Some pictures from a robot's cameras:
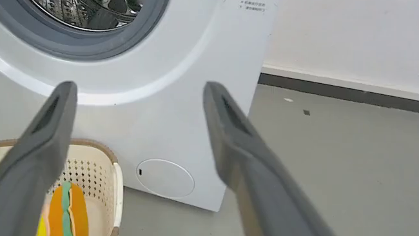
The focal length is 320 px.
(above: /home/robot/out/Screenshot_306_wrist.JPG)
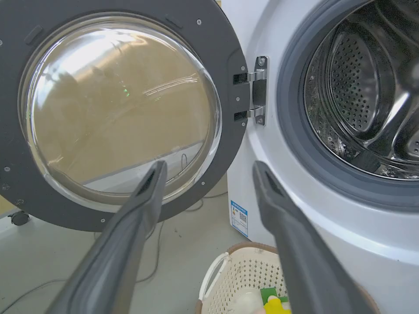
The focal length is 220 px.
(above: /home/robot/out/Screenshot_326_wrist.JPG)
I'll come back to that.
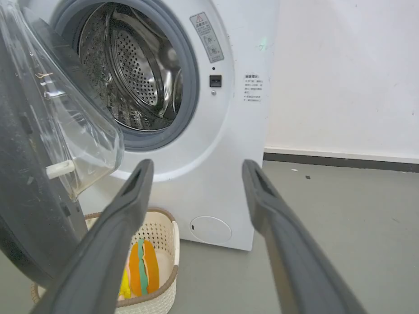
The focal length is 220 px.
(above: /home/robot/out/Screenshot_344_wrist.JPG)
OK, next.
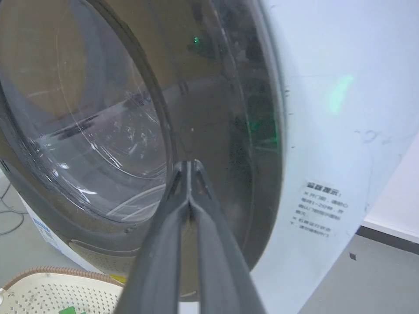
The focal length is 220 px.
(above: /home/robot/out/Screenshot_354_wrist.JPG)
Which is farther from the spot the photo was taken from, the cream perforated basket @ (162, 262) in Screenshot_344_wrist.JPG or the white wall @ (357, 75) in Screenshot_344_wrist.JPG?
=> white wall
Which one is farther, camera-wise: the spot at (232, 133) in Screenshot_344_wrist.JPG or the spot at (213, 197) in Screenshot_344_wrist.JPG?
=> spot at (213, 197) in Screenshot_344_wrist.JPG
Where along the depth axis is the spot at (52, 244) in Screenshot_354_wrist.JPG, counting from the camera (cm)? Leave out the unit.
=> 55.3
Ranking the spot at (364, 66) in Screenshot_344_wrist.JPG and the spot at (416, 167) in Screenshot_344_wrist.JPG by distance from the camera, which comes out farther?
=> spot at (416, 167) in Screenshot_344_wrist.JPG
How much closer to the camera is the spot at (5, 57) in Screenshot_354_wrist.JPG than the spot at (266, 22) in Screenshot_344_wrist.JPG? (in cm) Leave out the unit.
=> 8.2
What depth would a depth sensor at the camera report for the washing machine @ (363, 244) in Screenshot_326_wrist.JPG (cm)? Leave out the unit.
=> 37.8
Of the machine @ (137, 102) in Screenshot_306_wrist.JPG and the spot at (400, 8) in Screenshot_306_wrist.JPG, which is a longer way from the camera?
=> spot at (400, 8) in Screenshot_306_wrist.JPG
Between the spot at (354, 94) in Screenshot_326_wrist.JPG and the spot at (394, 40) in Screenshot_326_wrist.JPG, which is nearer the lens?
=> spot at (394, 40) in Screenshot_326_wrist.JPG
